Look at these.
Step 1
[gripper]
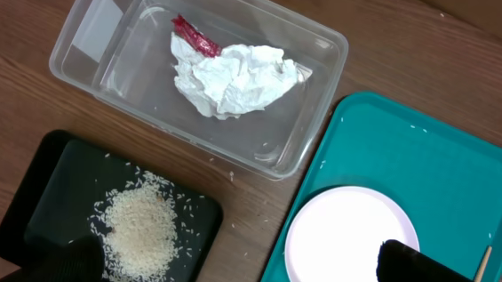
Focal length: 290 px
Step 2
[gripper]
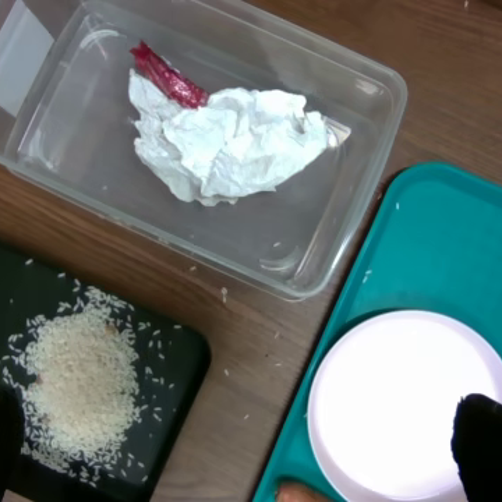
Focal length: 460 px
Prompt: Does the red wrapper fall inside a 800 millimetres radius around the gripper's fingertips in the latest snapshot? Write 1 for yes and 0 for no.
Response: 1

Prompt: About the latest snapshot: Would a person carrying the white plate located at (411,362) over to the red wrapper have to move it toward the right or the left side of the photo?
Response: left

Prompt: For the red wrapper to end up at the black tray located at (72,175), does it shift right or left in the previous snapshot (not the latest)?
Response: left

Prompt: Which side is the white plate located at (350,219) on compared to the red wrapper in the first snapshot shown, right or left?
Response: right

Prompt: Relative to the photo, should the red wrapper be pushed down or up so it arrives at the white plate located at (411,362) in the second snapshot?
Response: down

